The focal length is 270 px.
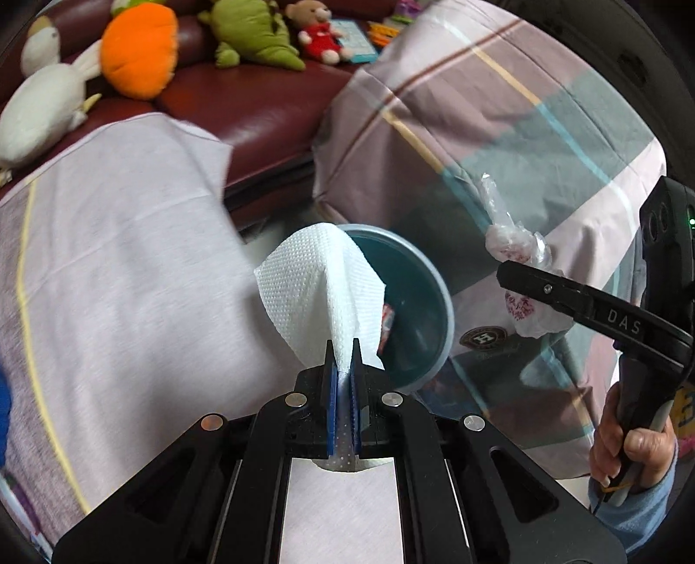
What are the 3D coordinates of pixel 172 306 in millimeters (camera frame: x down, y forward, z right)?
(20, 188, -138)

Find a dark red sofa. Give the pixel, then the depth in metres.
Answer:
[260,103], 0.481 metres

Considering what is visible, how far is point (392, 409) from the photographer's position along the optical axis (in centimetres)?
7.3

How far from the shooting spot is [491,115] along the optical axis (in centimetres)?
28.6

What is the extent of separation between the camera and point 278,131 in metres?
0.483

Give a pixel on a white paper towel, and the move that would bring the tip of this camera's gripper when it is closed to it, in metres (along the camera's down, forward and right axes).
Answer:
(316, 282), offset (-0.034, 0.018, -0.013)

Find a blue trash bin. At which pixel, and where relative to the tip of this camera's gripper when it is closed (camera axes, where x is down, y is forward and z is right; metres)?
(416, 303), offset (0.000, 0.280, 0.121)

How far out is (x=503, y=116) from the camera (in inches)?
10.97

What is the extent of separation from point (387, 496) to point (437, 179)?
0.378 meters

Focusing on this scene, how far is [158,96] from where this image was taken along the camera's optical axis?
0.451 metres

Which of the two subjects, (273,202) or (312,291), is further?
(273,202)

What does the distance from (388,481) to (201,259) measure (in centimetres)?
25.1

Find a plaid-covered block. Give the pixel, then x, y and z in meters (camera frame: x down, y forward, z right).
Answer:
(499, 129), at (-0.220, 0.288, 0.229)

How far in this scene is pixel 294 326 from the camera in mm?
151

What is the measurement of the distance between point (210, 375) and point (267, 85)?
2.170ft

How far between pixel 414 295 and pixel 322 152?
336 millimetres

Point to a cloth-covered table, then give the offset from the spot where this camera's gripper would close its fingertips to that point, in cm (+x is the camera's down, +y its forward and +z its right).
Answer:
(130, 269), offset (-4.6, 5.6, -19.1)

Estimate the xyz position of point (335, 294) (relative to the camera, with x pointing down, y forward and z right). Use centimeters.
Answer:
(0.7, 13.6, -0.2)

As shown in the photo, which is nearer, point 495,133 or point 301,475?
point 301,475

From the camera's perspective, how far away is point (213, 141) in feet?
1.302

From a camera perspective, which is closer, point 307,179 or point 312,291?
point 312,291

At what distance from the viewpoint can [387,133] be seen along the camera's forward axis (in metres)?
0.356
